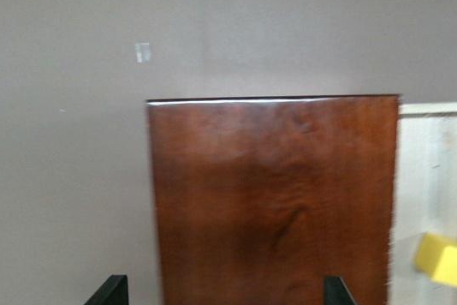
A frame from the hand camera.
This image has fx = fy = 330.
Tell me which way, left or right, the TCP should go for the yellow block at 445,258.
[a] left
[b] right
b
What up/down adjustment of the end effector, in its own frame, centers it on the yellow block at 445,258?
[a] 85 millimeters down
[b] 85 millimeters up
a
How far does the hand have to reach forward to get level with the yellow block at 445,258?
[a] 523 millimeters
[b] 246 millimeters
b
